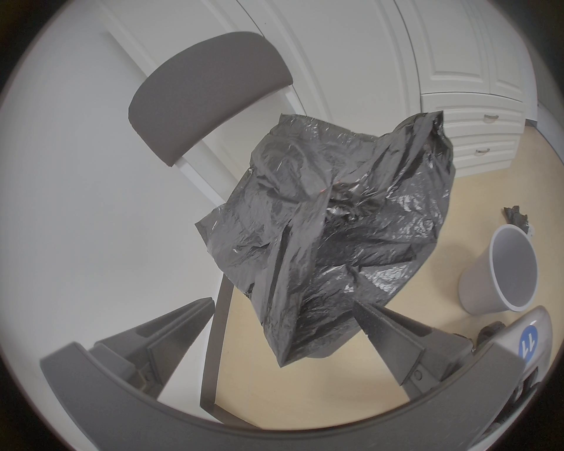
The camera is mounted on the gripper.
additional distance the spot at (167,267) beyond the spot at (344,104) (centimetres): 11.9
spatial distance the spot at (310,91) to the spot at (189,262) (centimetres): 79.4
depth margin the spot at (200,134) over the spot at (411,140) (centimetres): 13.5
estimated depth of the spot at (189,262) (centimetres): 60.2
distance to the spot at (179,298) minus distance to the spot at (310,91) (centimetres): 14.9
estimated 3D distance, the spot at (411,140) to the spot at (179,298) (centimetres): 79.9
distance from the spot at (167,267) to the spot at (344,104) (centimetres): 85.4
